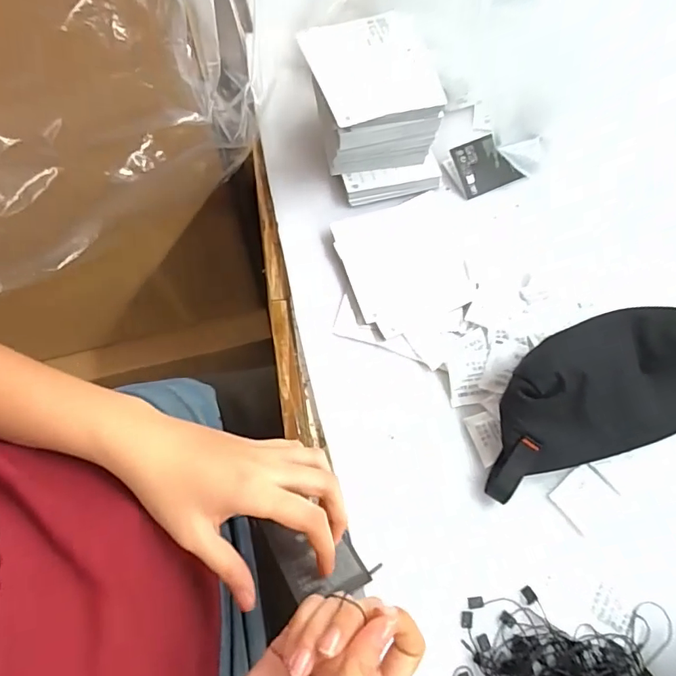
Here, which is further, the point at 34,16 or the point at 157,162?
the point at 157,162

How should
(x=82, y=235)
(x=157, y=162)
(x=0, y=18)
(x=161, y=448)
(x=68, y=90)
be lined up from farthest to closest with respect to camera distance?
(x=82, y=235) > (x=157, y=162) > (x=68, y=90) > (x=0, y=18) > (x=161, y=448)

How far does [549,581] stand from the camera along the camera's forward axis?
0.352m

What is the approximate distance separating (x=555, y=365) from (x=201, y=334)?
0.630 metres

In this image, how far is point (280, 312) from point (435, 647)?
0.276m

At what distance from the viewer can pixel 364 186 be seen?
467mm

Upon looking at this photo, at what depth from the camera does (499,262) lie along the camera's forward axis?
44.6 centimetres

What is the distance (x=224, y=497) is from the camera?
0.954 feet

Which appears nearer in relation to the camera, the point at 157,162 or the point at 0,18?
the point at 0,18

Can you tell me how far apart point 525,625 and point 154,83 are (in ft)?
1.564

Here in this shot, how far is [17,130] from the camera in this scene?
1.249ft

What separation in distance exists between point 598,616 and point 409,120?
0.401m

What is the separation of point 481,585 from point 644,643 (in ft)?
0.379

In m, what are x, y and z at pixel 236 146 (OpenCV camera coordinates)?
(-0.096, -0.181, 0.467)

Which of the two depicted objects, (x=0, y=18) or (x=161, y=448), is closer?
(x=161, y=448)

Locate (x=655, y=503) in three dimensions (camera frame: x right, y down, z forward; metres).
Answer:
(0.247, 0.129, 0.385)

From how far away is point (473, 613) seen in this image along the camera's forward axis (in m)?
0.339

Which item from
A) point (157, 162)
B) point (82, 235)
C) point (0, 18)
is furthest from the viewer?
point (82, 235)

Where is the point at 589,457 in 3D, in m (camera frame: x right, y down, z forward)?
(0.186, 0.089, 0.367)

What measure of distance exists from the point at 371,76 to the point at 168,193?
0.731 ft

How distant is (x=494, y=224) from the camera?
0.468m

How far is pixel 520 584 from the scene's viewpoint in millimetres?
350

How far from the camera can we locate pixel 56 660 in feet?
0.787
